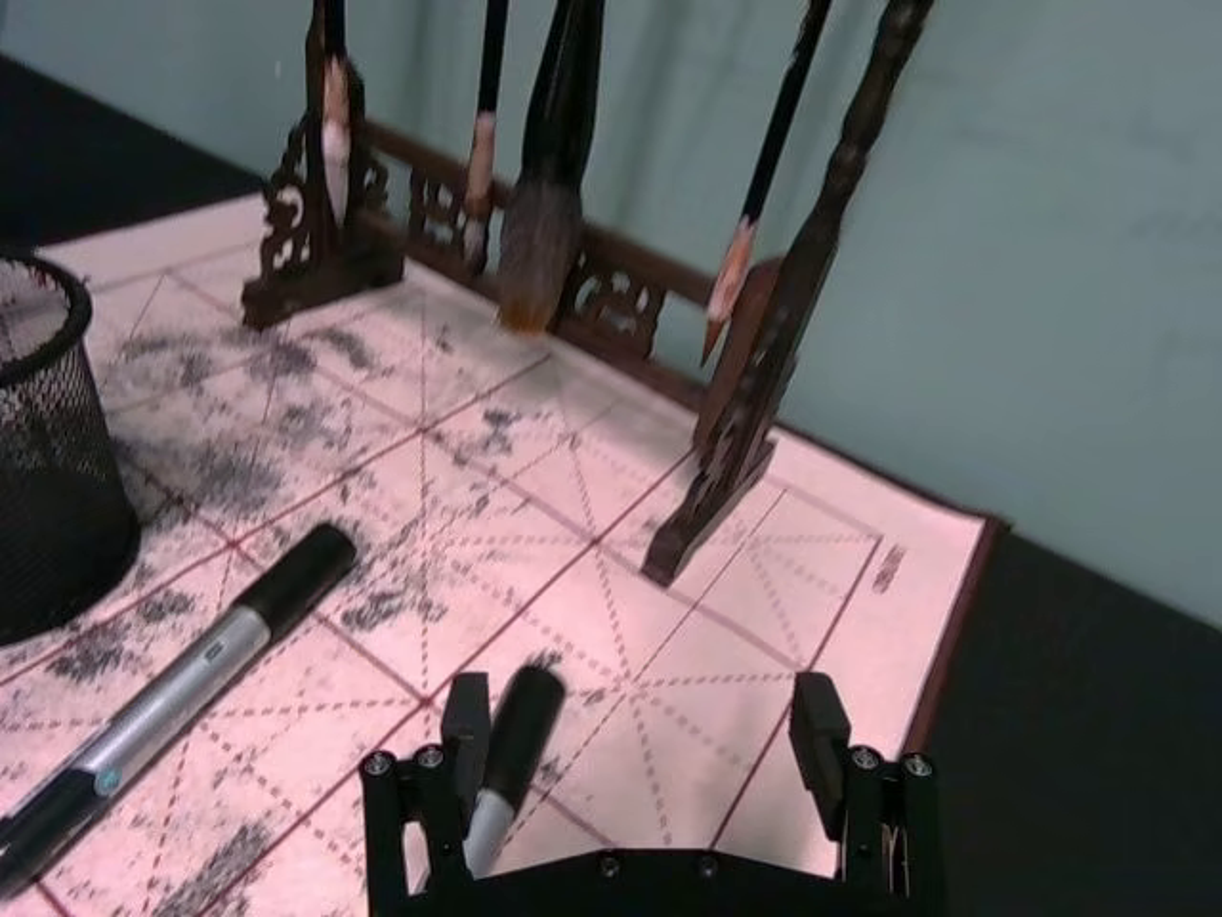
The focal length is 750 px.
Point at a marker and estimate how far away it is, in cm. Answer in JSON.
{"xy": [65, 803], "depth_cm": 18.9}
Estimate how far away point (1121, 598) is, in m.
0.344
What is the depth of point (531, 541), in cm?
30.7
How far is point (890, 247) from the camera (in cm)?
35.5
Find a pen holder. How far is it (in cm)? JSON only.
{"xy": [69, 526], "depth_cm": 22.8}
